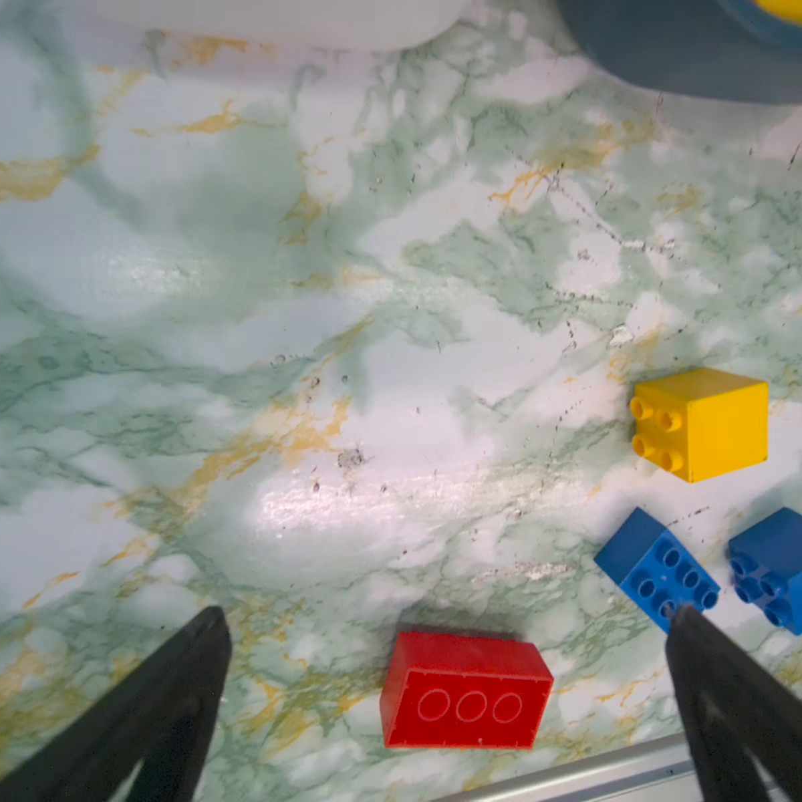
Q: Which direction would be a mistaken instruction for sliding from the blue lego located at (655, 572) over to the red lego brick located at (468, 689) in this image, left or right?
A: right
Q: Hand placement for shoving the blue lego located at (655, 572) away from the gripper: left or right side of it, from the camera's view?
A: left
